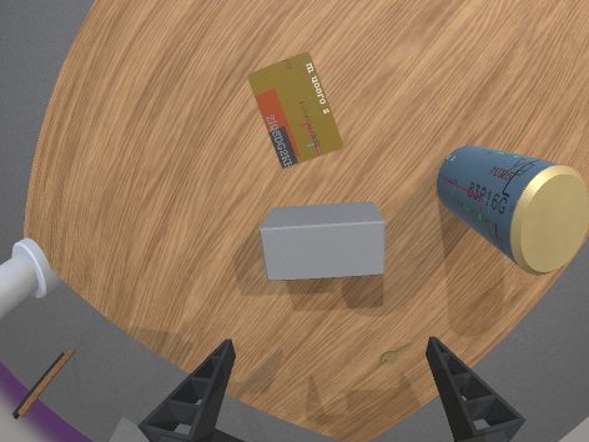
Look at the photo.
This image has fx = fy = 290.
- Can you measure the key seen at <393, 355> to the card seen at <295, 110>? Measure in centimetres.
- about 27.2 cm
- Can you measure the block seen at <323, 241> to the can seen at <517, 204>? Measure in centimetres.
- about 12.5 cm
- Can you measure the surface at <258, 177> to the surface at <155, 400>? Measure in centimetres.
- about 234.4 cm
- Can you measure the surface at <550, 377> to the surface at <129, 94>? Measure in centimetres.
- about 283.9 cm
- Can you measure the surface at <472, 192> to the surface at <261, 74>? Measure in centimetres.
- about 18.3 cm
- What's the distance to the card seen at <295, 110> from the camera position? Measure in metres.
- about 0.224 m
